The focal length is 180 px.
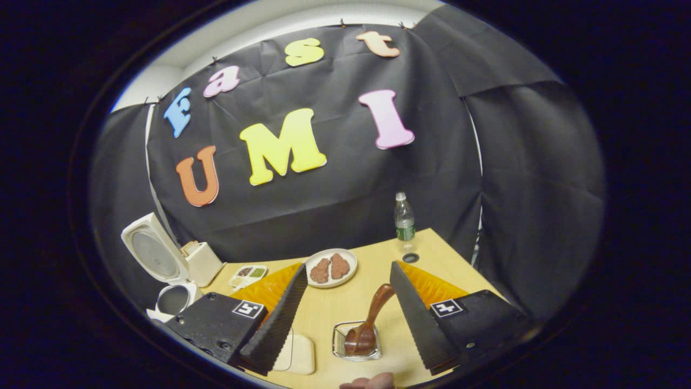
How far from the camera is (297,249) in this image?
2.411 ft

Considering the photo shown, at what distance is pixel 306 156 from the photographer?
0.694 meters

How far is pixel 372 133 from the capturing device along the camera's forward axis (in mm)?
668

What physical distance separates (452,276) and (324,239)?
0.538 m

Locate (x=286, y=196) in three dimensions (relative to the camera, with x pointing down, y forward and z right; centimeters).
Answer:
(-1.0, 70.5, -25.8)

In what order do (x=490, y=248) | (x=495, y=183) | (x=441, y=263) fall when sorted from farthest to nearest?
(x=490, y=248) → (x=495, y=183) → (x=441, y=263)

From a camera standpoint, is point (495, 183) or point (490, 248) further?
point (490, 248)

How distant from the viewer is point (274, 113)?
65.3cm

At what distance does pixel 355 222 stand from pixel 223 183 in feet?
2.150

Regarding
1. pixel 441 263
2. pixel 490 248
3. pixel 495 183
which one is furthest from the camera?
pixel 490 248

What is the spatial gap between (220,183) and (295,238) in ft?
1.556

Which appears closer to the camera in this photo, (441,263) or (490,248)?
(441,263)

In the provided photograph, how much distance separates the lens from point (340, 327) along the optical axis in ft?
0.948

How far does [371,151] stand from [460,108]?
563 mm

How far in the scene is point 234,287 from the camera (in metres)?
0.471

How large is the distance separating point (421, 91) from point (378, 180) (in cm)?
55.1

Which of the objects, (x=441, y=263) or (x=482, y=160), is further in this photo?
(x=482, y=160)

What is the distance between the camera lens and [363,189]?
2.292 ft

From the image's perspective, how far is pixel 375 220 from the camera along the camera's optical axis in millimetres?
725

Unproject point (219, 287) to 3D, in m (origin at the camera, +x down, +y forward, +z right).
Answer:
(0.417, 0.474, -0.528)

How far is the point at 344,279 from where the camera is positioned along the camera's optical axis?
1.472 ft

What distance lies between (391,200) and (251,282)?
26.35 inches

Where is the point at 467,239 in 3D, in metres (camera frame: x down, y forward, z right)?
(0.247, 0.750, 0.644)
